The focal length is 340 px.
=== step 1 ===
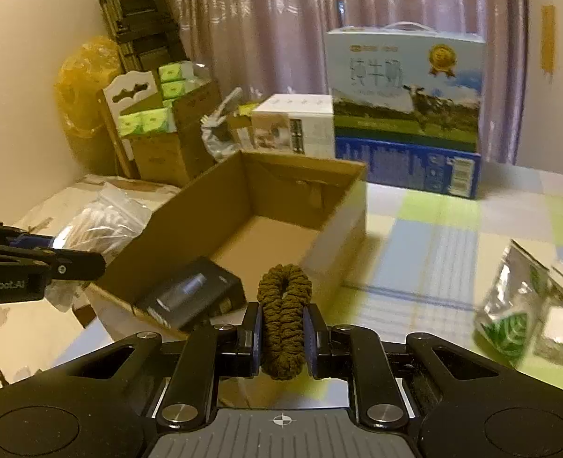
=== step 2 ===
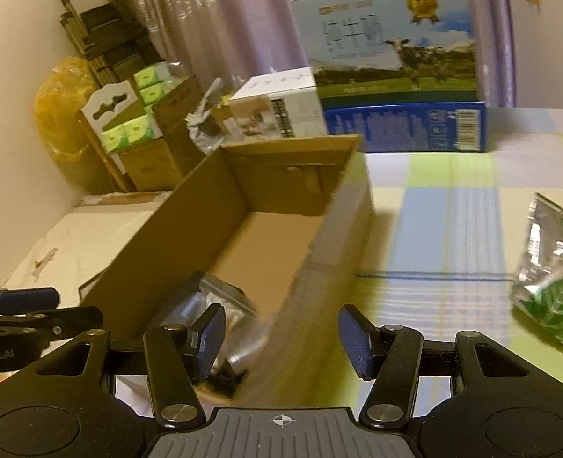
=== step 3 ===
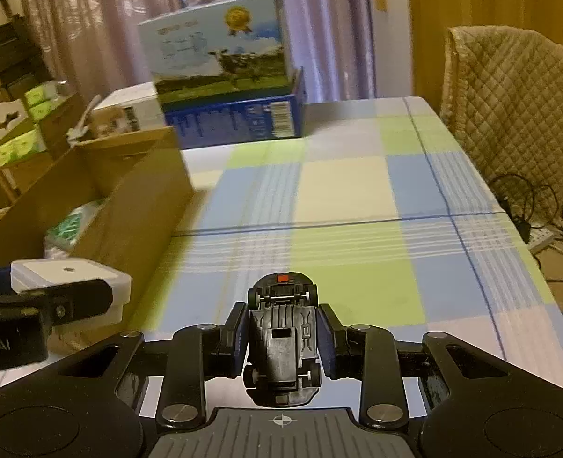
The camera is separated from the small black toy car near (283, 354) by 118 millimetres.
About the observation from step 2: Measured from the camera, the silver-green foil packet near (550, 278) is 269 millimetres away.
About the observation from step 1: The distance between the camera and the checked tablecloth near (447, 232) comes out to 523 millimetres.
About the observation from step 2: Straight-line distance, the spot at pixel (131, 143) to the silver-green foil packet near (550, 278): 1276 millimetres.
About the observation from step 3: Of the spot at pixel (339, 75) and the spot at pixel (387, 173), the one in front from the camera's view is the spot at pixel (387, 173).
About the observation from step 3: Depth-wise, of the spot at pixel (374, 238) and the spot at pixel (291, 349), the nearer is the spot at pixel (291, 349).
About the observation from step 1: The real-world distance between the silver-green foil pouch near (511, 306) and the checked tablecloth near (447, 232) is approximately 206 millimetres.
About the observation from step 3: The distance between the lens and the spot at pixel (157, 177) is 462 millimetres.
